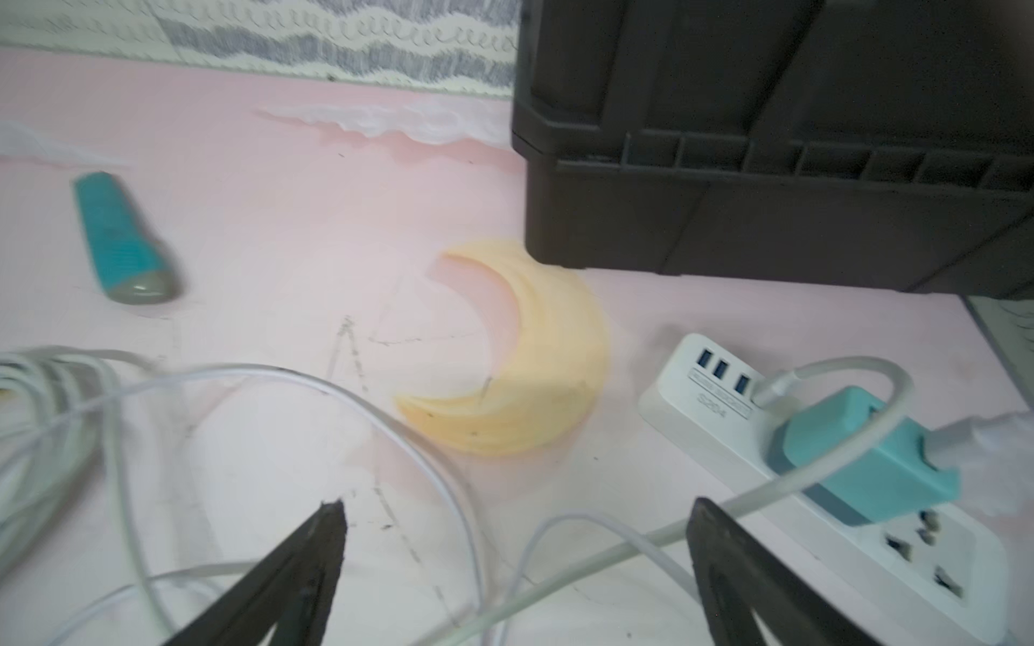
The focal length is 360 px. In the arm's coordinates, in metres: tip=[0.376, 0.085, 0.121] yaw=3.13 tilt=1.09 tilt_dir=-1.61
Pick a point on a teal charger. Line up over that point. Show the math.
Teal charger: at (888, 485)
Going straight down, the gripper lands at: (502, 555)
Error right in the image ~ 0.144 m
Error up in the image ~ 0.019 m
Image right, in the arm's axes = (cos(yaw), sin(yaw)) = (cos(3.13), sin(3.13)) = (-1.000, 0.012)
Image up, in the arm's axes = (-sin(yaw), cos(yaw)) = (-0.012, -1.000)
Move = error right * image right + error up * image up = 0.144 * (-1.000, 0.012) + 0.019 * (-0.012, -1.000) = (-0.144, -0.017) m
Goal = tip + move = (0.376, 0.085) + (-0.144, -0.017) = (0.232, 0.068) m
Distance to move = sqrt((-0.144)**2 + (-0.017)**2) = 0.145 m
Lined up already (within 0.02 m)? 0.145 >= 0.02, so no
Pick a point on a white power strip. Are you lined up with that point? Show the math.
White power strip: at (938, 586)
Going straight down, the gripper lands at: (502, 555)
Error right in the image ~ 0.187 m
Error up in the image ~ -0.010 m
Image right, in the arm's axes = (cos(yaw), sin(yaw)) = (cos(3.13), sin(3.13)) = (-1.000, 0.012)
Image up, in the arm's axes = (-sin(yaw), cos(yaw)) = (-0.012, -1.000)
Move = error right * image right + error up * image up = 0.187 * (-1.000, 0.012) + (-0.010) * (-0.012, -1.000) = (-0.187, 0.012) m
Goal = tip + move = (0.376, 0.085) + (-0.187, 0.012) = (0.189, 0.097) m
Distance to move = sqrt((-0.187)**2 + 0.012**2) = 0.187 m
Lined up (within 0.02 m)? 0.187 >= 0.02, so no
